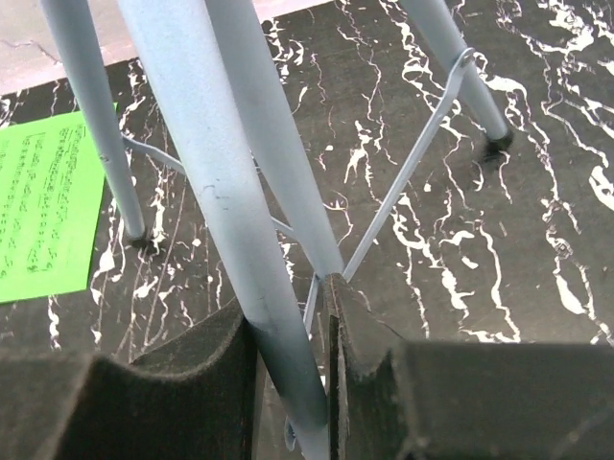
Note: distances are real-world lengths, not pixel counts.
### Please compute the straight-line distance between point (21, 215) and point (197, 29). Answer in a sentence.
The real-world distance between point (21, 215) and point (197, 29) is approximately 413 mm.

### Please compute the straight-line distance between point (368, 93) and point (594, 21). Answer in a sentence.
The real-world distance between point (368, 93) and point (594, 21) is approximately 209 mm.

### Please compute the straight-line distance between point (425, 195) and point (522, 305). Answer in a sentence.
The real-world distance between point (425, 195) and point (522, 305) is approximately 104 mm.

### Tell me which of point (368, 93) and point (425, 195) sits nearer to the lens. Answer in a sentence.
Of point (368, 93) and point (425, 195), the one in front from the camera's view is point (425, 195).

### I want to know how far point (522, 305) is from the camera. Answer in a sentence.
The range from the camera to point (522, 305) is 266 mm.

### How far away from the viewer does point (197, 29) sit? Answer in a sentence.
The distance between the lens and point (197, 29) is 68 mm.

### Point (21, 215) — depth? Answer in a sentence.
Relative to the camera, point (21, 215) sits at a depth of 396 mm.

### Please tell me the depth of point (594, 21) as seen from the camera. Answer in a sentence.
By my estimate, point (594, 21) is 361 mm from the camera.

